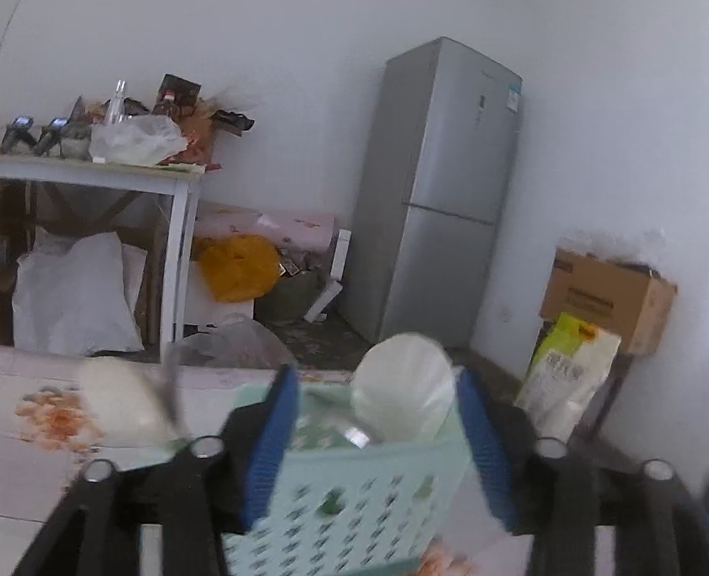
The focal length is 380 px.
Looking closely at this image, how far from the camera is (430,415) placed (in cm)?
21.7

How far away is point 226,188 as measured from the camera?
194.1 centimetres

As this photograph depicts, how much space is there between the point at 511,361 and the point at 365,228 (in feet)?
3.500

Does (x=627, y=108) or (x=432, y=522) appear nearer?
(x=432, y=522)

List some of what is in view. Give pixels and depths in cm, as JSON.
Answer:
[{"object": "mint-green perforated plastic basket", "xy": [348, 512], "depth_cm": 18.3}, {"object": "white plastic ladle", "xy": [404, 393], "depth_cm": 22.1}]

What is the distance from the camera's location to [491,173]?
6.129 ft

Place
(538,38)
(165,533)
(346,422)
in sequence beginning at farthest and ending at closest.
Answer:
(538,38) → (346,422) → (165,533)

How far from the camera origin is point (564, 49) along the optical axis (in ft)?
5.193

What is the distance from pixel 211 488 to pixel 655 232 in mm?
1508

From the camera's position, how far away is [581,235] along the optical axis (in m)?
1.310

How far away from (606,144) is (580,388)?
1130 mm

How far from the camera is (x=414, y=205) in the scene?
1.759 metres

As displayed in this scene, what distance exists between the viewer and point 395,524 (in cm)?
20.4

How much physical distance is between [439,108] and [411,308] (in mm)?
1003

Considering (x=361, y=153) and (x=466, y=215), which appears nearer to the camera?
(x=466, y=215)

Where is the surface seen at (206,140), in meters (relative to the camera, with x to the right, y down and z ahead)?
(-0.700, -0.684, 1.605)

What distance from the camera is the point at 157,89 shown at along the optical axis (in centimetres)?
163.2

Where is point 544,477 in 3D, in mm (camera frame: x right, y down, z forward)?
(41, 42, 69)
